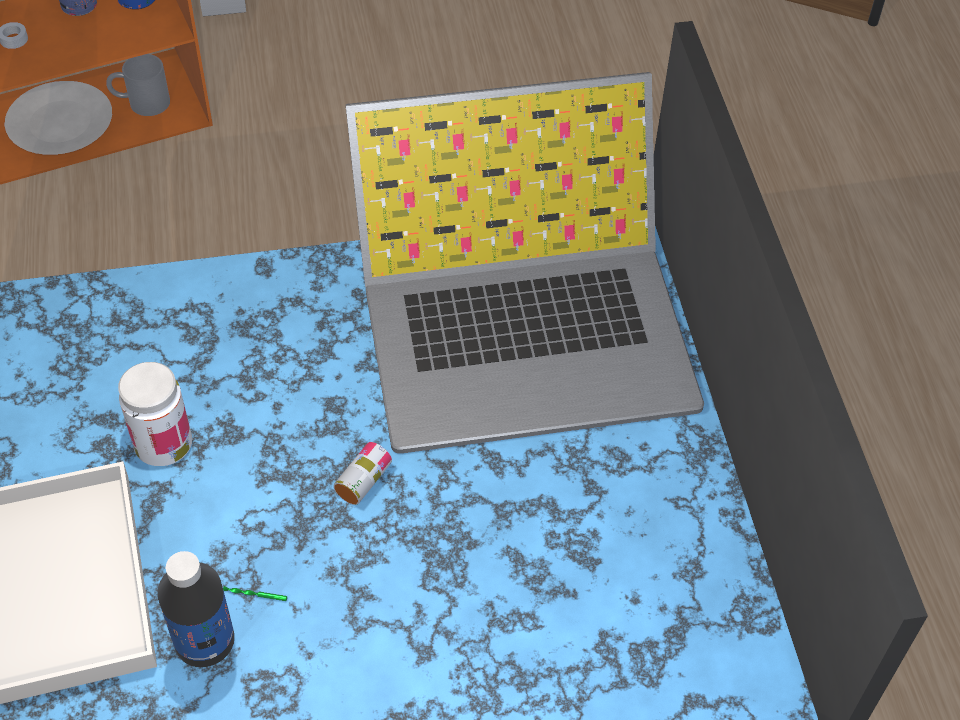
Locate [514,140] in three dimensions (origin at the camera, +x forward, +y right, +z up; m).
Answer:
(1.647, 0.039, 0.249)

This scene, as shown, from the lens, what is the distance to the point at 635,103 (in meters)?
1.652

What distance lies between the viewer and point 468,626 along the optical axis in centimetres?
144.1

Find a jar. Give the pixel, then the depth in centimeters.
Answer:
(155, 413), 147.1 centimeters

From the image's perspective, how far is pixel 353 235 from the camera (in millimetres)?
2659

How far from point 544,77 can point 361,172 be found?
1.365 m

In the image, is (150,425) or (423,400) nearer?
(150,425)

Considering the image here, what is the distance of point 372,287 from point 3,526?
485 mm

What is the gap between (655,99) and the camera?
2.891 m

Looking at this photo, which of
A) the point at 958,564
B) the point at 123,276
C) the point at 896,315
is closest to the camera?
the point at 123,276

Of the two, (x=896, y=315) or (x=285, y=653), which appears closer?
(x=285, y=653)

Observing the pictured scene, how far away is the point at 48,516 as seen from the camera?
150.4 centimetres

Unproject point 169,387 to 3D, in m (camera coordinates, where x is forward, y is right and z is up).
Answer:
(1.471, -0.314, -0.028)

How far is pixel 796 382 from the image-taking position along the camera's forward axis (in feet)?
4.356

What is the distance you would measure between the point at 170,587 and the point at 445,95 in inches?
24.79

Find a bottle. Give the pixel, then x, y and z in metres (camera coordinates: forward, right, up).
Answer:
(195,611), at (1.326, -0.260, -0.229)

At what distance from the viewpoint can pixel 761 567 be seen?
4.878 ft

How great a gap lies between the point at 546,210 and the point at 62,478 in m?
0.616

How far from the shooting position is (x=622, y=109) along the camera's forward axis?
65.06 inches
